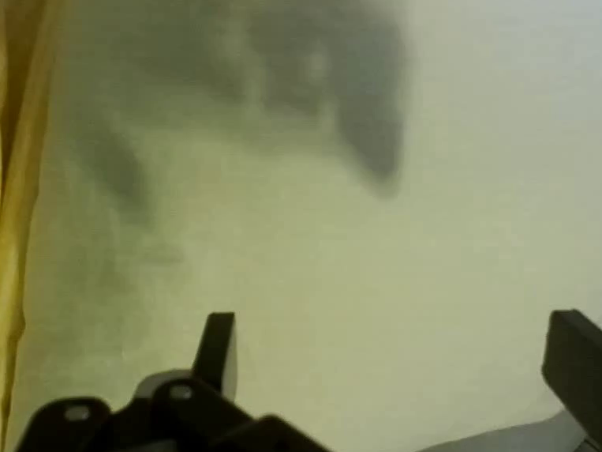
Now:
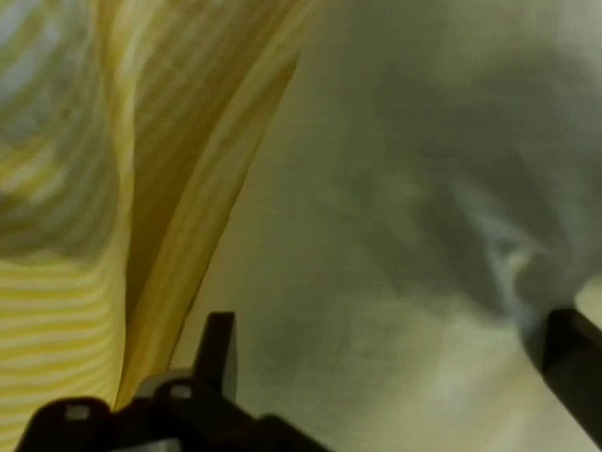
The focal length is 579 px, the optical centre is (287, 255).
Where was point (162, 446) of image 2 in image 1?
on the gripper
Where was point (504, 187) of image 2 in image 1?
out of view
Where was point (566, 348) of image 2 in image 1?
on the gripper
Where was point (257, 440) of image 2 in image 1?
on the gripper
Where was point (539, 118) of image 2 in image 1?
out of view
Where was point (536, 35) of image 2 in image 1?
out of view
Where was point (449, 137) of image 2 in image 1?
out of view
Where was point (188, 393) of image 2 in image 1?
on the gripper
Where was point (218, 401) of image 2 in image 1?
on the gripper
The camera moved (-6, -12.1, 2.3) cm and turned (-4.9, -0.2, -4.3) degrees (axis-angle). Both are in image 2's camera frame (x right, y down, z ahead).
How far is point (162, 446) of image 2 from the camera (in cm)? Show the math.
Same point in image 1: it moves with the camera, so can't triangulate
Depth by eye ≈ 11.2 cm
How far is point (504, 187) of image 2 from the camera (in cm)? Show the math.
Same point in image 1: out of view, so can't triangulate
Depth by eye ≈ 15.6 cm
